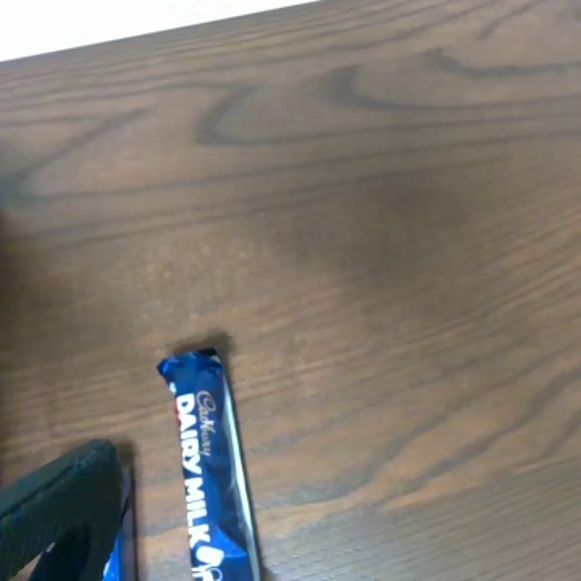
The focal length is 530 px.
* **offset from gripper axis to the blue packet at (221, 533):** 2.9 in left, 5.8 in down
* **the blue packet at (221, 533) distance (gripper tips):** 7.8 in
